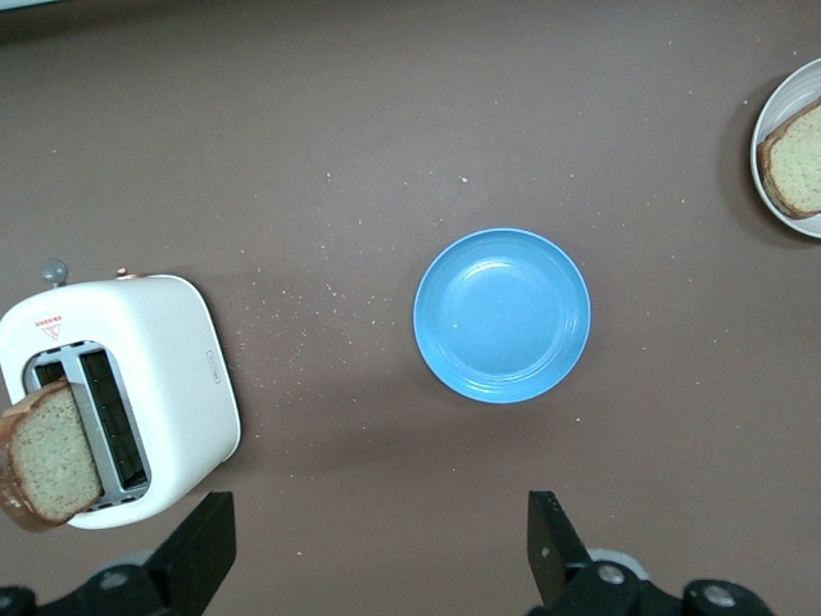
With a reach of 90 cm from the fingertips, would the gripper be unable to touch the bread slice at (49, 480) without moving the arm?
Options: Yes | No
No
Does moving the blue plate at (503, 300) to where the bread slice is mean moving it farther from the camera or closer to the camera?
Options: closer | farther
closer
right or left: where does the blue plate at (503, 300) have to go to get to the bread slice?
Options: left | right
left
Based on this camera view, which vertical direction (down or up) increases the gripper's clearance from the blue plate at (503, 300)?
Options: up | down
down
